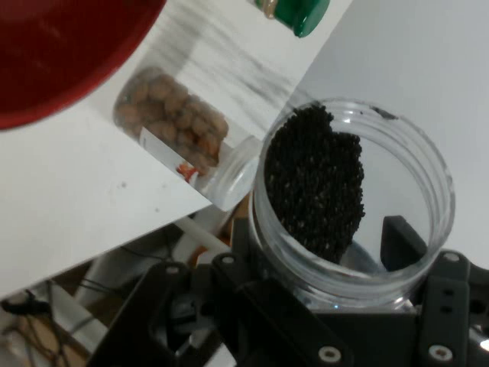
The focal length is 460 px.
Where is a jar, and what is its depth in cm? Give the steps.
Position in the image: (173, 124)
Opposite edges: (166, 165), (211, 106)
Span in the image = √((211 − 166)² + (165 − 106)²) = 74 px
Real span ≈ 6.0 cm
Depth = focal length × real span ÷ span in the image = 460 × 6.0 ÷ 74 = 37.3 cm
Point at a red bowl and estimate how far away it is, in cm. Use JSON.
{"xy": [62, 46], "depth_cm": 22.8}
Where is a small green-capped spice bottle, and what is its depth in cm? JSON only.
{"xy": [301, 15], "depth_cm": 30.6}
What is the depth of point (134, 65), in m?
0.362
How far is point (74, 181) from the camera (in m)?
0.395
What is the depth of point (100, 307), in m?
1.583
